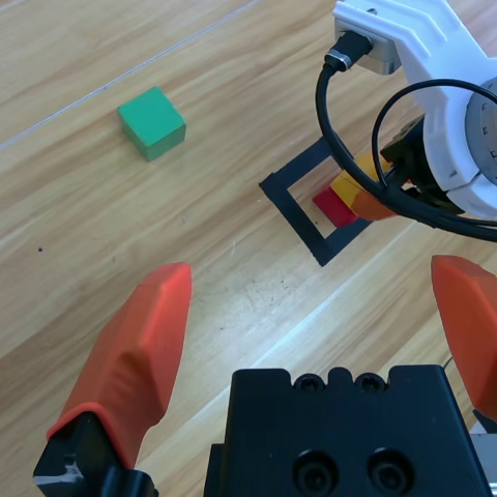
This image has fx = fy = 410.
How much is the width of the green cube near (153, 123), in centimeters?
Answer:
4.6 centimetres
